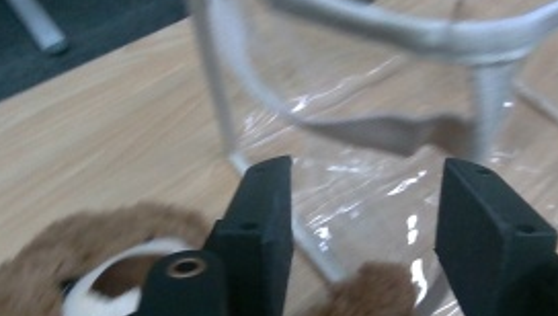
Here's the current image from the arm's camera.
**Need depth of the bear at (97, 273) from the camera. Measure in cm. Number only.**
17.9

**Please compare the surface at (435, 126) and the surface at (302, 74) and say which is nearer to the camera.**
surface at (435, 126)

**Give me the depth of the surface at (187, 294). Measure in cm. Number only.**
6.7

